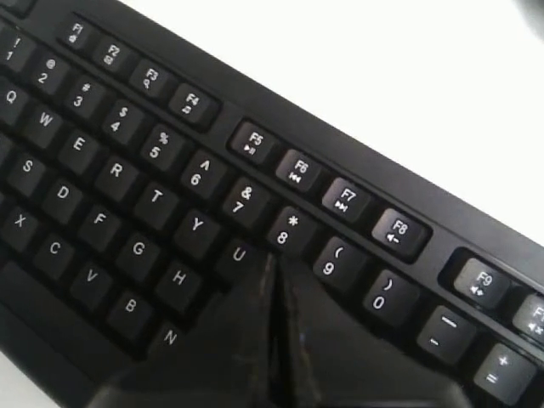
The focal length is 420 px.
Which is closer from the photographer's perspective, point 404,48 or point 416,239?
point 416,239

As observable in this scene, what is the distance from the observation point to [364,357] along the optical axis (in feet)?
0.212

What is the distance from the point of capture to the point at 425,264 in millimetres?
135

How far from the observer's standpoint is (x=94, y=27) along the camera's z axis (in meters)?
0.167

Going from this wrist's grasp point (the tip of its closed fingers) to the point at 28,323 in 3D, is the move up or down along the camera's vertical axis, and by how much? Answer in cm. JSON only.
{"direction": "down", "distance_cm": 1.9}

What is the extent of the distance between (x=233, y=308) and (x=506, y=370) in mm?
93

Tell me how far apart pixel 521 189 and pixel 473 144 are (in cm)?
2.3

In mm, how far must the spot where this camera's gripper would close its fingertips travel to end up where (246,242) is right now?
31

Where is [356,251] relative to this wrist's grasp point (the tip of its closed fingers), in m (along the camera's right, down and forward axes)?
(0.026, -0.013, 0.018)

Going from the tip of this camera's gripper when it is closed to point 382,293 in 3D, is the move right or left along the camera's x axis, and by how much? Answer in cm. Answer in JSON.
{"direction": "right", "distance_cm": 3.4}

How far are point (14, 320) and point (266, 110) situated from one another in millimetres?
129

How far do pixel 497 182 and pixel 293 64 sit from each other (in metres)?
0.090

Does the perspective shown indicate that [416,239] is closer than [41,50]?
Yes

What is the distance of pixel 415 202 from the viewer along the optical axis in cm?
13.8

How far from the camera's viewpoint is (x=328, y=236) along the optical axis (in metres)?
0.141

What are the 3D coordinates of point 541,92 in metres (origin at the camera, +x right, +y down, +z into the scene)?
(0.099, -0.035, 0.156)

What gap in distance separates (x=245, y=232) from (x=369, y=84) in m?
0.076

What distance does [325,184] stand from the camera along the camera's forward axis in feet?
0.467

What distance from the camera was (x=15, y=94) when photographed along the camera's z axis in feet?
0.560

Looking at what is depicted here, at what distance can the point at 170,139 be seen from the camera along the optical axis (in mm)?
155

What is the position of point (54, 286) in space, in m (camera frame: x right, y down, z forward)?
(-0.082, 0.038, 0.161)

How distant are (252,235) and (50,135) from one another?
0.295 feet

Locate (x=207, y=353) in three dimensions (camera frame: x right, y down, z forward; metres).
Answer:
(-0.010, 0.026, 0.065)

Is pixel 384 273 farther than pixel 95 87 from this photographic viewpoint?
No

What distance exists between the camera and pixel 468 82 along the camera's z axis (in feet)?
0.524
